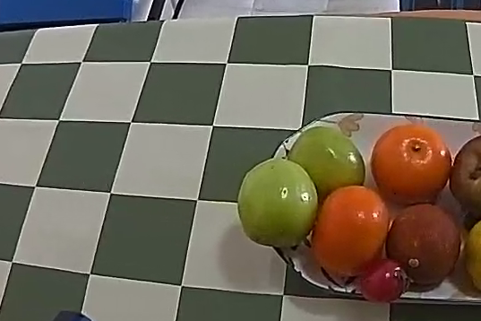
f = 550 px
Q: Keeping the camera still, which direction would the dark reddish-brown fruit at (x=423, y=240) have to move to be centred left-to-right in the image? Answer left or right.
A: left
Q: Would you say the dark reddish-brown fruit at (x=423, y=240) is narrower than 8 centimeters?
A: yep
